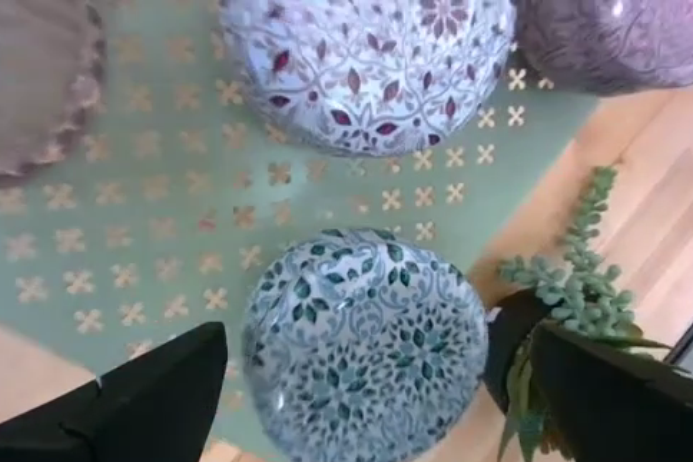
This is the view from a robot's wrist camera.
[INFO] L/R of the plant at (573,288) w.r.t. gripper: right
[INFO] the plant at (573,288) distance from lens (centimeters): 29.1
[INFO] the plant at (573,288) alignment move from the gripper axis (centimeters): right by 13.6, down by 5.9
